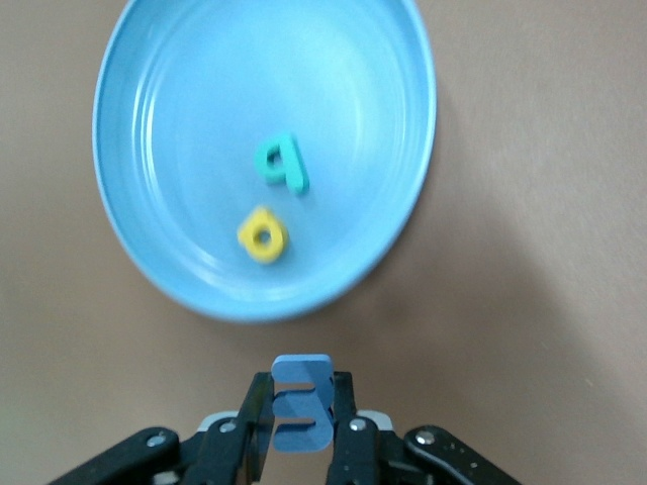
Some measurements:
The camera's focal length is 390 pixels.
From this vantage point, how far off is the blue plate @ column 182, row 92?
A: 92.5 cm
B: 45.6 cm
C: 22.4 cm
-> C
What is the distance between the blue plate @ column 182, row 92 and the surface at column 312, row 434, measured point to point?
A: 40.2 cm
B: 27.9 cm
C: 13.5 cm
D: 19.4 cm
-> D
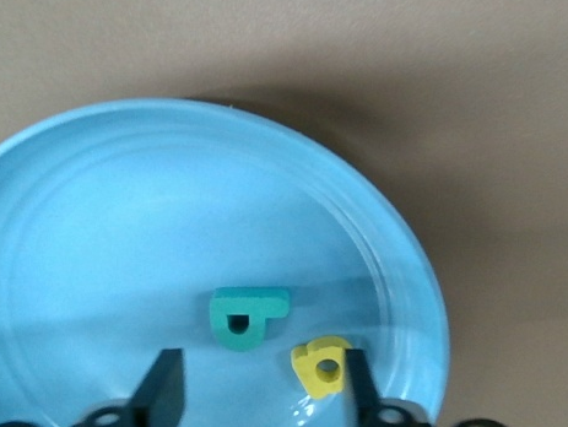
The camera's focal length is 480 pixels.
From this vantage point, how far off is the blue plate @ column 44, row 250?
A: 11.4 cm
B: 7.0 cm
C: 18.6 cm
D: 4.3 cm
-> C
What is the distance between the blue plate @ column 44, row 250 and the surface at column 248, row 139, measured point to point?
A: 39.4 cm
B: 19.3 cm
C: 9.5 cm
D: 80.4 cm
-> C
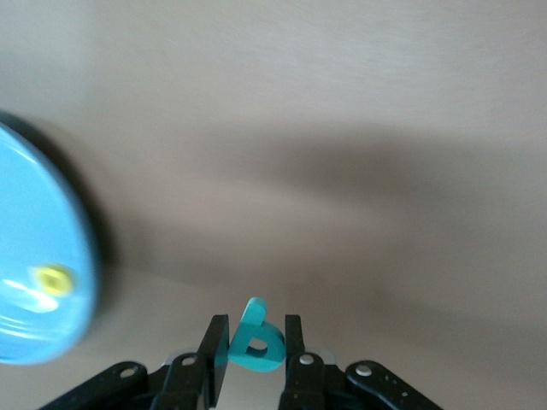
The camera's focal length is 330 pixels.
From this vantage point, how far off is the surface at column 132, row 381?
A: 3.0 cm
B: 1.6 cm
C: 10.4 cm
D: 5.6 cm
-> C
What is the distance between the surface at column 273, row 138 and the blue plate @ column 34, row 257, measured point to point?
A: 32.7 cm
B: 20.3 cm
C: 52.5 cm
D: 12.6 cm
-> B
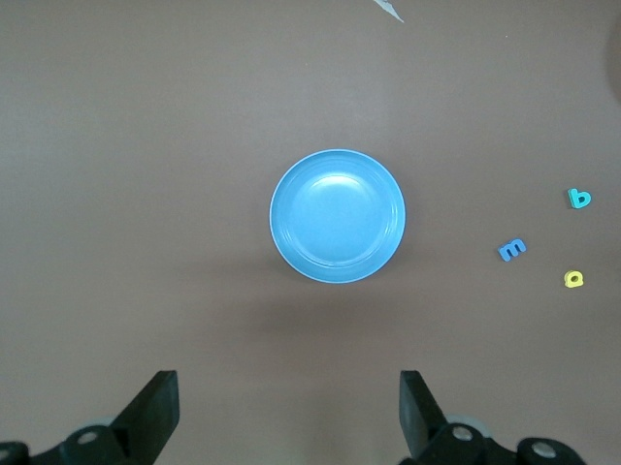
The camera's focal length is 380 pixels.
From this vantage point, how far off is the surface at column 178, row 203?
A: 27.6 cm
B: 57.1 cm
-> B
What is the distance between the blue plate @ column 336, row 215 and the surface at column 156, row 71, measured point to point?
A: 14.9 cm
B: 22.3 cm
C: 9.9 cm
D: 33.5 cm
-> D
